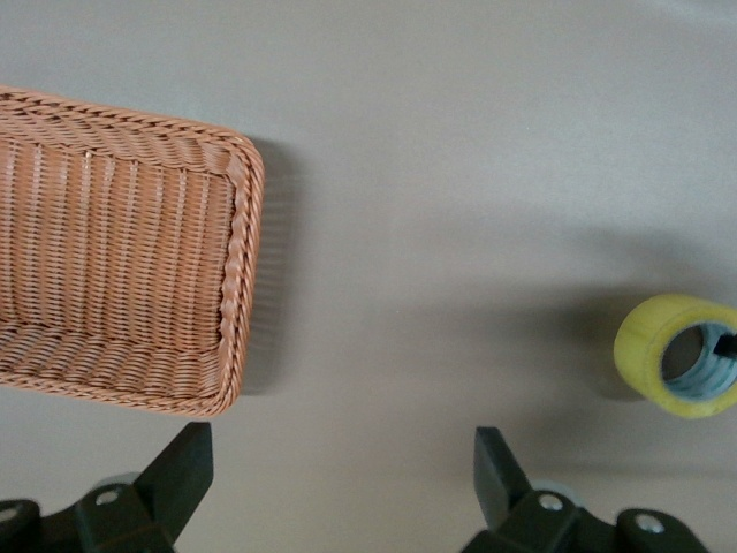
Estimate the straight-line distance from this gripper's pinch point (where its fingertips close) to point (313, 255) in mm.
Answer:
281

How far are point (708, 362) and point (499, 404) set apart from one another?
21.1 centimetres

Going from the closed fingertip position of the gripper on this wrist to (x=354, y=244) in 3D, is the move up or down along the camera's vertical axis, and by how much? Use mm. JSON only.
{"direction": "up", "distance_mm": 97}

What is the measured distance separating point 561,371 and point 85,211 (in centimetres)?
48.7

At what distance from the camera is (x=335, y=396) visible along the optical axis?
1.495ft

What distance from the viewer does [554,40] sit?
1.301ft

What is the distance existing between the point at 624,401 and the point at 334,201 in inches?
14.37

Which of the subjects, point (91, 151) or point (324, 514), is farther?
point (324, 514)

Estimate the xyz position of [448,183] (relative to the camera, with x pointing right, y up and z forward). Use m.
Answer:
(0.071, 0.091, 0.418)

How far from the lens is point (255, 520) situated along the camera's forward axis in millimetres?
481

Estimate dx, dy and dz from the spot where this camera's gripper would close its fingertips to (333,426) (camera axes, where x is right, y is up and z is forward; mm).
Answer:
(-30, -88, 298)

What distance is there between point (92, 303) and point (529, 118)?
448 mm

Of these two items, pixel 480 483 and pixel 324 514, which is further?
pixel 324 514

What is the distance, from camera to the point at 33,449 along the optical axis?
1.508 ft

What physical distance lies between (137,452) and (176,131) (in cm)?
33.1

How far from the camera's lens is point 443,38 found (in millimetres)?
394

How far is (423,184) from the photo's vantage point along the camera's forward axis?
417mm

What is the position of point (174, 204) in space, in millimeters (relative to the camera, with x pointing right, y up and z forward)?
(-181, 71, 408)

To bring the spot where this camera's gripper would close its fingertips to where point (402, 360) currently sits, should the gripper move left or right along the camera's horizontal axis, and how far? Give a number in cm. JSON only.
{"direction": "right", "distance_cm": 4.1}

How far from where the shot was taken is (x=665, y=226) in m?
0.431

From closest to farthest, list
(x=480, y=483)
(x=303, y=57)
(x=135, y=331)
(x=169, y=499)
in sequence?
(x=169, y=499) < (x=480, y=483) < (x=303, y=57) < (x=135, y=331)

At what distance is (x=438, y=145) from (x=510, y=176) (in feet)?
0.245

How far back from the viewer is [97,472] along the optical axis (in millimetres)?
466

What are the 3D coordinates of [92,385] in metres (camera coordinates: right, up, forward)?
(-0.246, -0.091, 0.390)

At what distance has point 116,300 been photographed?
425mm

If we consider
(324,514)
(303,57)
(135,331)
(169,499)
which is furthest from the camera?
(324,514)

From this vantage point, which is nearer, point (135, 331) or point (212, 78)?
point (212, 78)
